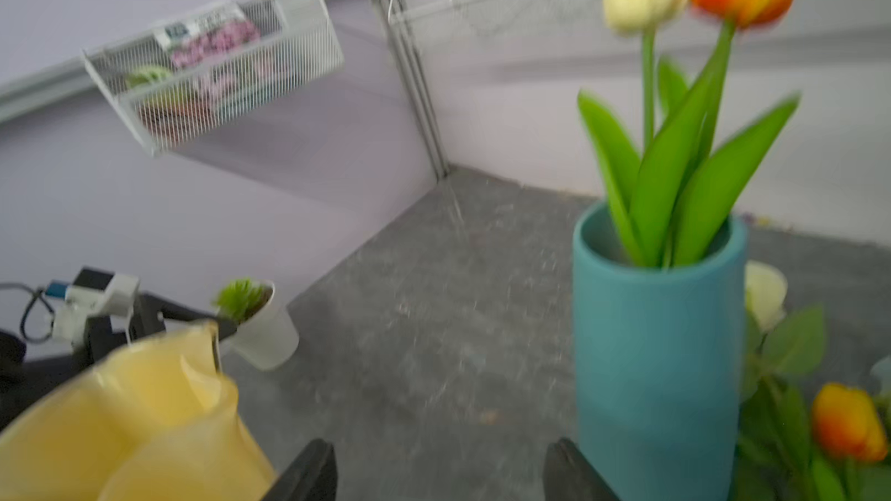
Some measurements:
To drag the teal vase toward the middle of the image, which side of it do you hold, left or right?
left

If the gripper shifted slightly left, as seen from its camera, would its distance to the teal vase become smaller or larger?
larger

